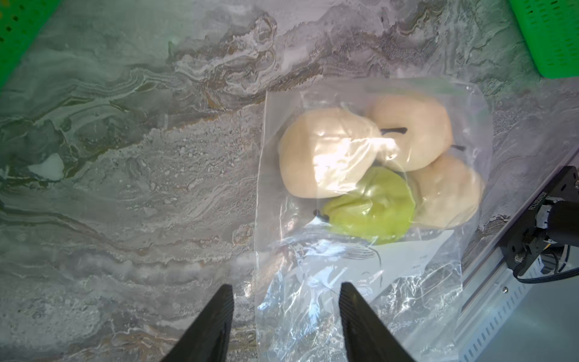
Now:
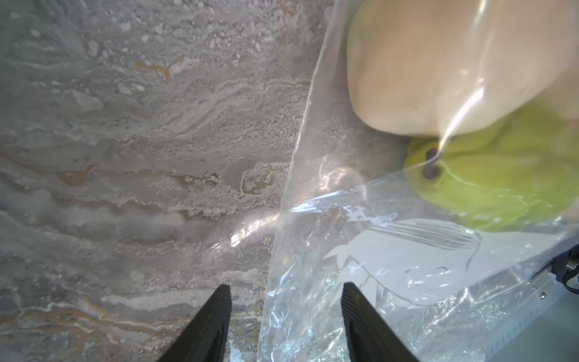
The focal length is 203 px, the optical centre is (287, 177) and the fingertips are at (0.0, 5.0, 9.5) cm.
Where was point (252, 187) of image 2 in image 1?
[239, 239]
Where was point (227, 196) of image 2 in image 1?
[225, 248]
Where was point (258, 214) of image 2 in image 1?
[245, 256]
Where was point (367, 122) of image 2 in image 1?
[294, 193]
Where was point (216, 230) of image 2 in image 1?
[221, 270]
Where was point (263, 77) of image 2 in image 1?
[237, 178]
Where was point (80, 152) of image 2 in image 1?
[146, 237]
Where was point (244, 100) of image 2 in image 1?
[229, 192]
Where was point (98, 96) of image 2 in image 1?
[154, 207]
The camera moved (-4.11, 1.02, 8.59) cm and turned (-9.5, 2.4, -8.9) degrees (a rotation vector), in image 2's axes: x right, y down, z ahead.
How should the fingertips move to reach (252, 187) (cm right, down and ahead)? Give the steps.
In image 1: (239, 239)
Lens distortion: small, but non-square pixels can throw off triangulation
Estimated depth ≈ 12.2 cm
Right of the camera = (x - centre x) * depth / focal length = (252 - 287) * 12.2 / 203 = -2.1 cm
Down from the camera = (y - centre y) * depth / focal length = (187 - 177) * 12.2 / 203 = 0.6 cm
Offset = (right, down, depth) - fingertips = (-2.1, 0.6, 12.2) - (0.0, 5.0, 9.5) = (-2.1, -4.4, 2.7) cm
Between the fingers? no
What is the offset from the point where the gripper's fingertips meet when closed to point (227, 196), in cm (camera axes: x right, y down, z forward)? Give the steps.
In image 1: (225, 248)
Lens distortion: small
With the camera's turn undone = (225, 248) rotated by (9.5, -2.4, 8.9) degrees = (211, 202)
Shift in x = 211 - 227 = -16 px
Pixels from centre = 211 - 287 = -76 px
Depth = (focal length * move right - pixels from centre * move ahead) / shift = (203 * (-4.11) - (-76) * 8.59) / (-16) = (-834.33 - (-652.84)) / (-16) = -181.49 / (-16) = 11.3 cm
Right of the camera = (x - centre x) * depth / focal length = (227 - 287) * 11.3 / 203 = -3.3 cm
Down from the camera = (y - centre y) * depth / focal length = (196 - 177) * 11.3 / 203 = 1.1 cm
Offset = (right, down, depth) - fingertips = (-3.3, 1.1, 11.3) - (0.0, 5.0, 9.5) = (-3.3, -3.9, 1.8) cm
Between the fingers? no
